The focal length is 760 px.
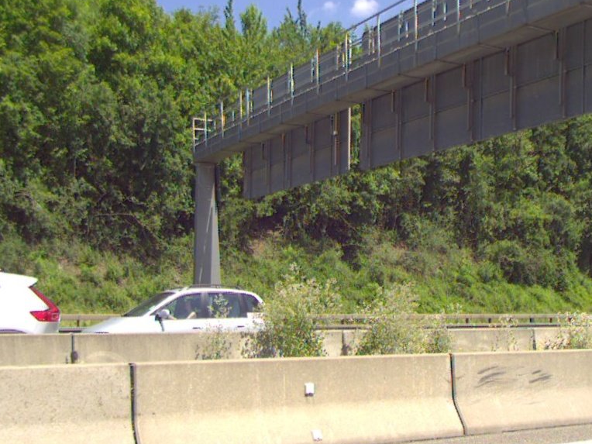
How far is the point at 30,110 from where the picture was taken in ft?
112

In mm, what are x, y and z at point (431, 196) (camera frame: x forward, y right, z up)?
(48179, 8506, 1478)

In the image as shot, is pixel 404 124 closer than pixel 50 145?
Yes

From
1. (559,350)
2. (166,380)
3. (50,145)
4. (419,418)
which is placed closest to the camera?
(166,380)

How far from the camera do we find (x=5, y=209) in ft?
118

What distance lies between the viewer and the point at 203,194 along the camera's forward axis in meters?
30.8

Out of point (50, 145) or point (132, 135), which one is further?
point (132, 135)

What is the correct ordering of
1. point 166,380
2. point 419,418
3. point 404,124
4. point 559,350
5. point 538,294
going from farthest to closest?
point 538,294
point 404,124
point 559,350
point 419,418
point 166,380

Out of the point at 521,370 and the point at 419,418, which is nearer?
the point at 419,418

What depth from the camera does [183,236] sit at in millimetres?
37881

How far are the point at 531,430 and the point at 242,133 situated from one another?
20590 millimetres

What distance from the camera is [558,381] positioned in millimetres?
8891

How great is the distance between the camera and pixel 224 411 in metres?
6.64

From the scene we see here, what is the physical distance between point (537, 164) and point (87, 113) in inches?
1188

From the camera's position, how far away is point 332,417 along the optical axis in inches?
282

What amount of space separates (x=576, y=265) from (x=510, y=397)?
44.5m

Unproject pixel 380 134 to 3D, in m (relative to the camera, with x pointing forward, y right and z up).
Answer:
(22.47, 2.45, 2.42)

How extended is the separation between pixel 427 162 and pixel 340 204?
6.38 metres

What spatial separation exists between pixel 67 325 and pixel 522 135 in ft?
147

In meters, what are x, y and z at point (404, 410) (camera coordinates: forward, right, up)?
(7.59, 1.10, -1.83)

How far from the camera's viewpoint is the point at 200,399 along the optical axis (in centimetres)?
658

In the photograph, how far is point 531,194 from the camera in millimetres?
49164

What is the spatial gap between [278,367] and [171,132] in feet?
103
